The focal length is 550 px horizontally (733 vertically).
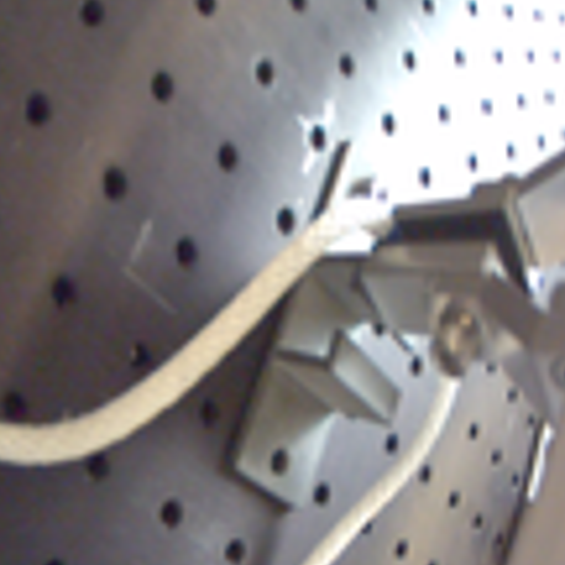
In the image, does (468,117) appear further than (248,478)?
Yes

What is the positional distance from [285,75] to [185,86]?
0.114 feet

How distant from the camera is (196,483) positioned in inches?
5.88

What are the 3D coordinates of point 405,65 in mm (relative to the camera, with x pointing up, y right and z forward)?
(64, 49, 207)

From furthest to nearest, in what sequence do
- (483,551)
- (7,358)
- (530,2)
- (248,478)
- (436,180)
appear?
1. (530,2)
2. (483,551)
3. (436,180)
4. (248,478)
5. (7,358)

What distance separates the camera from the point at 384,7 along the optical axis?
0.19m

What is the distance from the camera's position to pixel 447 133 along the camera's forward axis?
0.21 m

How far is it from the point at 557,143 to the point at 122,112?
246 mm

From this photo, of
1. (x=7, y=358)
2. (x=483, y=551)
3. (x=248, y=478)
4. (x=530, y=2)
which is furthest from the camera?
(x=530, y=2)

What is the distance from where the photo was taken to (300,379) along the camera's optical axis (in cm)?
16.3

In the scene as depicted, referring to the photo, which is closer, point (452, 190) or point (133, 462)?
point (133, 462)

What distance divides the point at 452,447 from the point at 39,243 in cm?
17.3

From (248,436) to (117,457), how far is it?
38 millimetres

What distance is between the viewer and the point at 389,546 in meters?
0.20

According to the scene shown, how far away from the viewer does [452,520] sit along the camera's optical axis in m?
0.22

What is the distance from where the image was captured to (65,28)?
125 mm

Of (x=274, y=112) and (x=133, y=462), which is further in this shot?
(x=274, y=112)

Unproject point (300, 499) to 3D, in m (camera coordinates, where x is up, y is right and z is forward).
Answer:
(-0.051, 0.006, 0.167)

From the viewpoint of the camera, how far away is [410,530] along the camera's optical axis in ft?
0.67

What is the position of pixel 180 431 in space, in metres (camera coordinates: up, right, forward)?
(-0.031, -0.028, 0.146)

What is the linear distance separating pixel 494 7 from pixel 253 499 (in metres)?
0.20

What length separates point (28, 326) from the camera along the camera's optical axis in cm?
12.1

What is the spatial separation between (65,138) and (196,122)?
37 mm
